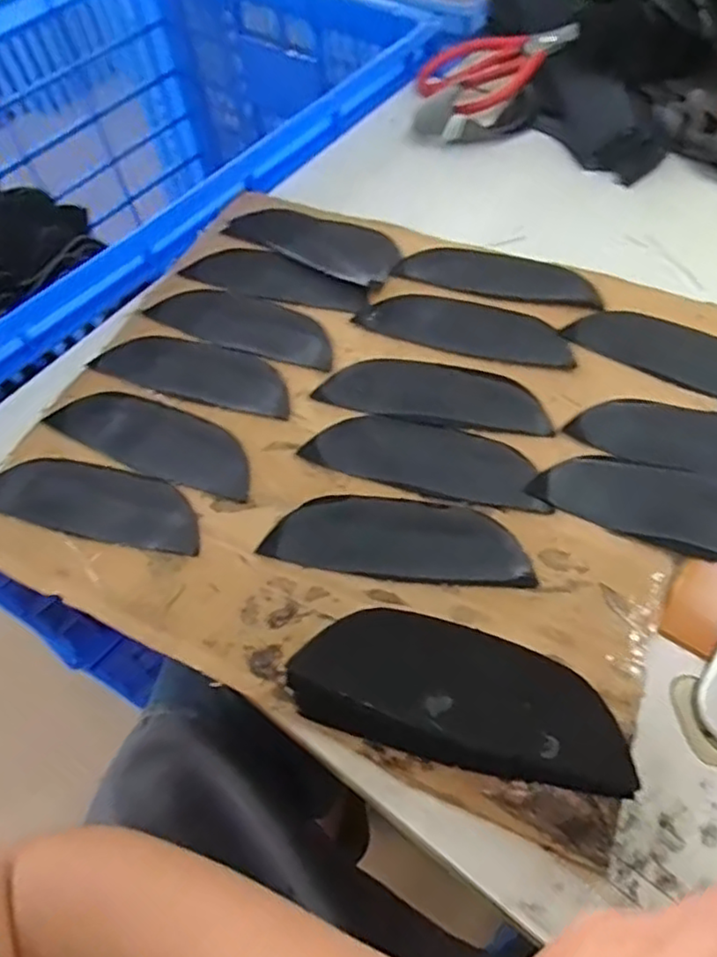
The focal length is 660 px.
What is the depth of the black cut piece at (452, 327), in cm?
44.8
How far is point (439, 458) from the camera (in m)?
0.40
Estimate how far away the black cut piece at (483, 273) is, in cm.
47.5
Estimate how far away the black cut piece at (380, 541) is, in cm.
37.1
